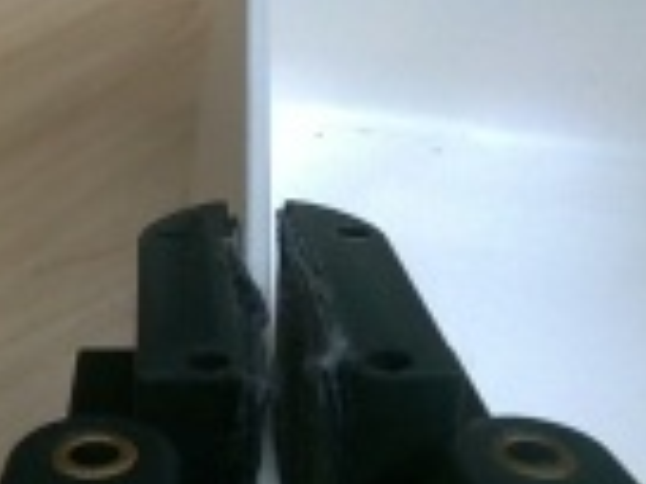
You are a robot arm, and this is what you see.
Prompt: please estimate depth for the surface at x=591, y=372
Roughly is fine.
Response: roughly 27 cm

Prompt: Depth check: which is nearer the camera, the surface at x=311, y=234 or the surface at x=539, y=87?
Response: the surface at x=311, y=234

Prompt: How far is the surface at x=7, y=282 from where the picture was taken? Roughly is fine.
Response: roughly 26 cm

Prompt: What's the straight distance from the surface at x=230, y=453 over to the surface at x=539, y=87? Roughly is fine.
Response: roughly 25 cm

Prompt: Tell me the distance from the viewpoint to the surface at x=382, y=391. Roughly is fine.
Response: roughly 8 cm

